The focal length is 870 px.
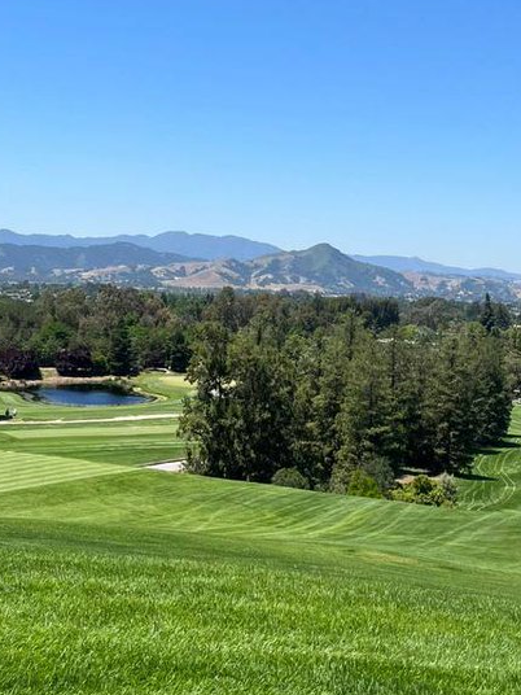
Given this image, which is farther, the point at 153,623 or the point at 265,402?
the point at 265,402

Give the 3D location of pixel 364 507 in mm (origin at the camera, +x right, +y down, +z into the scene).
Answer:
(4883, 7066, 41075)

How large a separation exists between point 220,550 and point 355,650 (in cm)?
1021

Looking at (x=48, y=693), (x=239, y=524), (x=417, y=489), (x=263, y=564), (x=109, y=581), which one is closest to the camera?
(x=48, y=693)

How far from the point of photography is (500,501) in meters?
67.7

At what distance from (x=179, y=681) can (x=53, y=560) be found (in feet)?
18.5

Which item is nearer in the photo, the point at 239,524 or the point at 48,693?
the point at 48,693

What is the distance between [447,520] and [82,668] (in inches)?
1224

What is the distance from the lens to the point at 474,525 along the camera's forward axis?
3611 centimetres

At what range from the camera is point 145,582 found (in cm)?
1081

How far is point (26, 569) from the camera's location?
11.1 metres

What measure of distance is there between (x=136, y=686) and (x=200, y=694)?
1.53ft

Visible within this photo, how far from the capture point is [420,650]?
8.74m

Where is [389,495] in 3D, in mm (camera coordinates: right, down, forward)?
(9189, 10075, 62737)

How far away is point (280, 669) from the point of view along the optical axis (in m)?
7.62

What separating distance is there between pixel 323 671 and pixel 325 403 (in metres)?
72.2

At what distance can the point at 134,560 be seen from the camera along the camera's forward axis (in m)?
13.4

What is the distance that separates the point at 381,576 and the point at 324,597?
5.34m

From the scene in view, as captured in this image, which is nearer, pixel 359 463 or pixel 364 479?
pixel 364 479

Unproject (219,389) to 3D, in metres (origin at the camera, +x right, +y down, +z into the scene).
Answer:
(-2.92, 3.03, 70.29)

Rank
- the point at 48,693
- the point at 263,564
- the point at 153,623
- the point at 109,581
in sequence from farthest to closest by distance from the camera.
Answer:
the point at 263,564, the point at 109,581, the point at 153,623, the point at 48,693

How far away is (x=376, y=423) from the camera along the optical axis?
7862 centimetres

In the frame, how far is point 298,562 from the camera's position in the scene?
17.0 m
